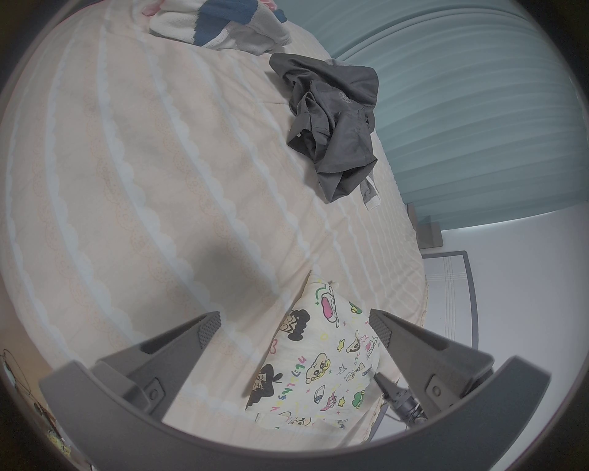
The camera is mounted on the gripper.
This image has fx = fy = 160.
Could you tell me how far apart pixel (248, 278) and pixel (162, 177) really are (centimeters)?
Taking depth into account, pixel (248, 278) and pixel (162, 177) are 14.6 cm apart.
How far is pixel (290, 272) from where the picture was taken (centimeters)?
From the viewpoint of this photo, pixel (290, 272) is 22.3 cm away.
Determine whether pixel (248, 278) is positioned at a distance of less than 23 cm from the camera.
Yes
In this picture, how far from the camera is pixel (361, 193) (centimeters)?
From the viewpoint of this photo, pixel (361, 193) is 45.7 cm away.
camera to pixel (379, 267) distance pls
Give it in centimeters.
Pixel (379, 267) is at a depth of 47.3 cm.
